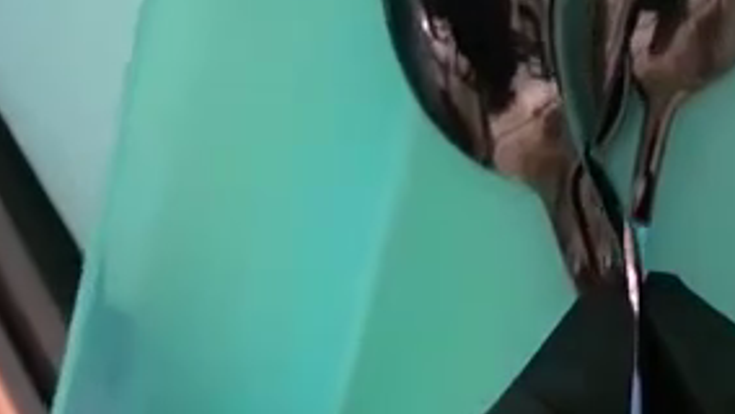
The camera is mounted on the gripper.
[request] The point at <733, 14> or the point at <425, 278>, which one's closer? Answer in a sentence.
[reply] Of the point at <425, 278> and the point at <733, 14>, nearest the camera position is the point at <733, 14>.
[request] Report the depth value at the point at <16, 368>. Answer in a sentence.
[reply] The point at <16, 368> lies at roughly 17.8 cm from the camera.
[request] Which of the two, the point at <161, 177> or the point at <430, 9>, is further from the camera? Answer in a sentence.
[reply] Of the point at <161, 177> and the point at <430, 9>, the one farther from the camera is the point at <161, 177>.
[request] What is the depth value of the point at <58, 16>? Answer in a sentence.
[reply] In camera coordinates, the point at <58, 16> has a depth of 19.2 cm.
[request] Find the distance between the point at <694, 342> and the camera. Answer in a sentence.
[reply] The distance between the camera and the point at <694, 342> comes out to 7.9 cm.
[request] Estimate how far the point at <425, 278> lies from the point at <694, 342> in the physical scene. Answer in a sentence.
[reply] In the real scene, the point at <694, 342> and the point at <425, 278> are separated by 8.6 cm, point to point.
